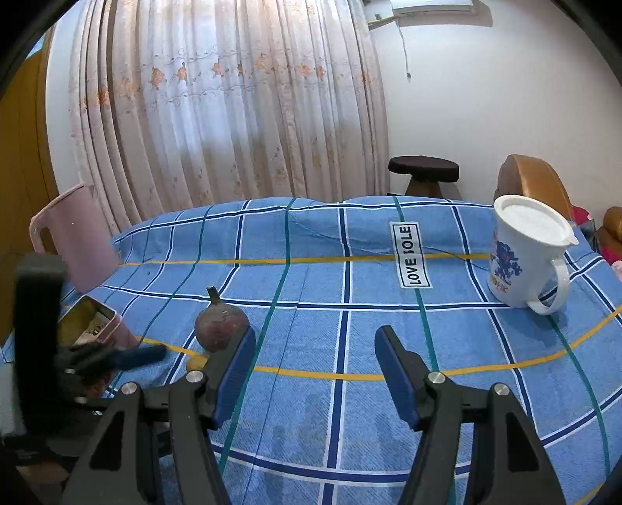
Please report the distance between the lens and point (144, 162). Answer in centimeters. Around 77.6 centimeters
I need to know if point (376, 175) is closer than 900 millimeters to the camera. No
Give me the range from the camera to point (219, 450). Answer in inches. Around 4.8 inches
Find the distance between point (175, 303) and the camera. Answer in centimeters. Around 26.8 centimeters
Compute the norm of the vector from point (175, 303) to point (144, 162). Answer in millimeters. Around 916 millimeters
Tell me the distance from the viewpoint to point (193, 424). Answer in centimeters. Around 5.1 centimeters
